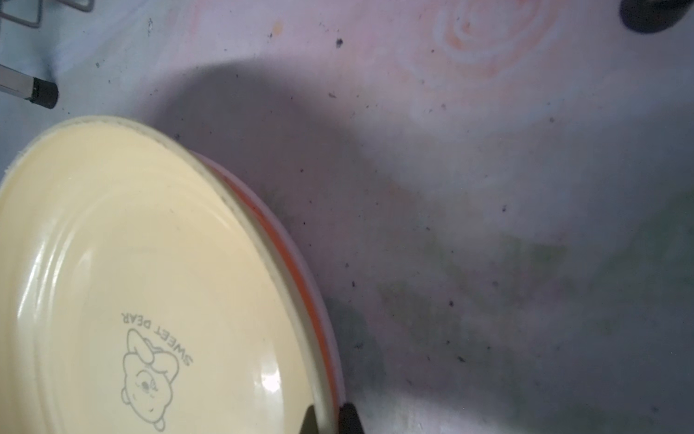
how far away is the point at <303, 425> from the camera in this shot
Measure in metres. Just the number.
=> 0.078
What's the depth of the point at <519, 143> in this frame? Measure in metres. Just the number.
=> 0.112
How much deeper does the point at <168, 83> sit in the image than the point at <400, 15>? Measure in metres. Just the number.
=> 0.040
Now determine: the point at <522, 395> or the point at <132, 359>, which is farther from the camera?
=> point at <132, 359>
